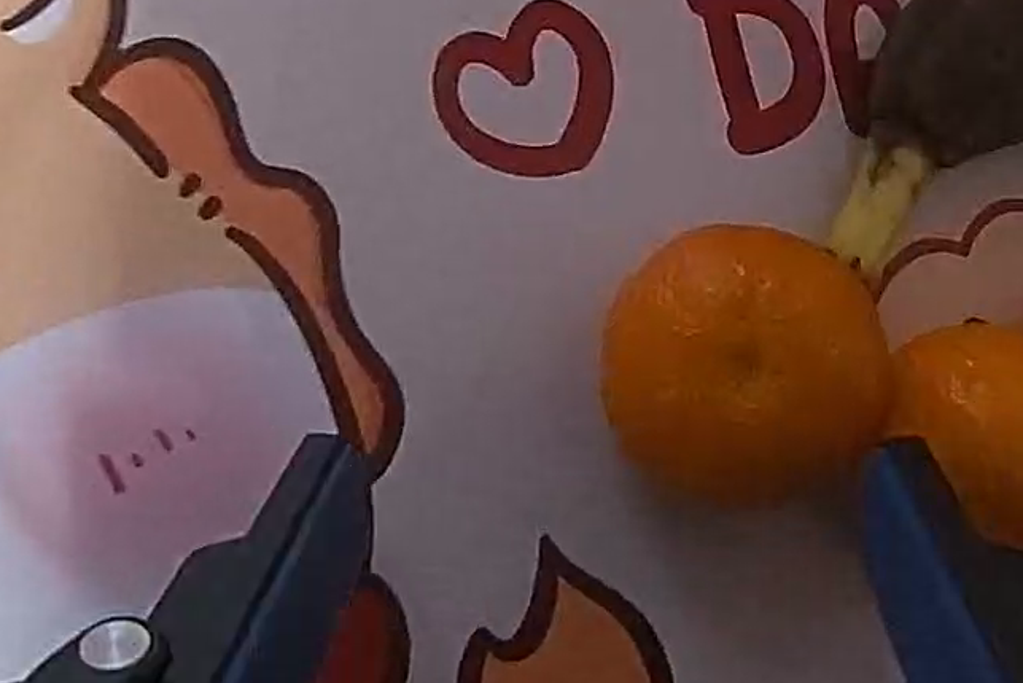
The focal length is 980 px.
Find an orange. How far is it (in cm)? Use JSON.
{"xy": [743, 362], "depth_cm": 12.0}
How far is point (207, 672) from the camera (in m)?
0.073
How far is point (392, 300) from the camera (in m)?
0.141
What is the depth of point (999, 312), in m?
0.170
